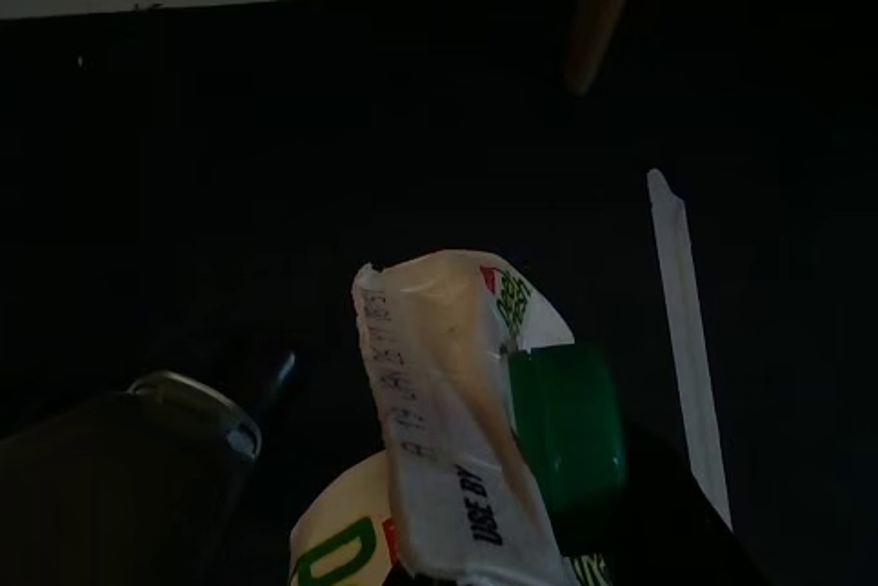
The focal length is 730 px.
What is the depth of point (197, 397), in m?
0.326
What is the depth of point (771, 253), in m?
0.723
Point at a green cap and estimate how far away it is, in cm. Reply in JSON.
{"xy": [566, 406], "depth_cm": 8.0}
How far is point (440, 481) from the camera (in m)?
0.068
